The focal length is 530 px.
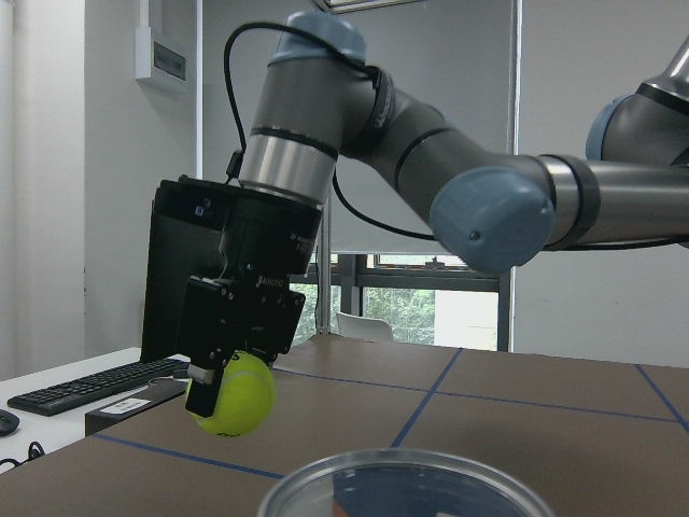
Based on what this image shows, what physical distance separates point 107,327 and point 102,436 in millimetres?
1710

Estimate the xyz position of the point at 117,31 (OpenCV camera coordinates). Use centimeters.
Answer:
(-119.6, -100.3, 230.1)

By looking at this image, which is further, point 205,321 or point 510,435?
point 510,435

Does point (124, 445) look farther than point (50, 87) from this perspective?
No

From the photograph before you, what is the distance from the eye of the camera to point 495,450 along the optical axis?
2.319 ft

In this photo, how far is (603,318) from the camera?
206.3 centimetres

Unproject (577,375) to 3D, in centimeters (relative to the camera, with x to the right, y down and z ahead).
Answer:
(37.4, 23.0, 104.1)

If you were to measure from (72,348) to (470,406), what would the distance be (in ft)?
6.151

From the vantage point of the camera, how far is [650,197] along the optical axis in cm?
46.1

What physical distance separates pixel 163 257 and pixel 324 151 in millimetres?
649

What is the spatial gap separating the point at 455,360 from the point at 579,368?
0.834 ft

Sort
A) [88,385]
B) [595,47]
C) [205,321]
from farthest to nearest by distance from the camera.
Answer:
[595,47] → [88,385] → [205,321]

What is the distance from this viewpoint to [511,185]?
38.7 cm

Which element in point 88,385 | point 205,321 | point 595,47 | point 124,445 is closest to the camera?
point 205,321

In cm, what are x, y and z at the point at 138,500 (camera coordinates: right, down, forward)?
(-25.4, 24.5, 52.9)

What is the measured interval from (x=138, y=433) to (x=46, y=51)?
213.4 cm

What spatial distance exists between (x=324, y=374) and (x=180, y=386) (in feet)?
0.934

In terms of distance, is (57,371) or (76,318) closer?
(57,371)

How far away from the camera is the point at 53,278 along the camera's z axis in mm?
2135

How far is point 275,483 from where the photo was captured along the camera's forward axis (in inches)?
22.43

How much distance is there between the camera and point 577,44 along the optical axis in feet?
6.834

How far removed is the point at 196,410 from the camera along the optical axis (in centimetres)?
40.0

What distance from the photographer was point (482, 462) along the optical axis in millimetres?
664
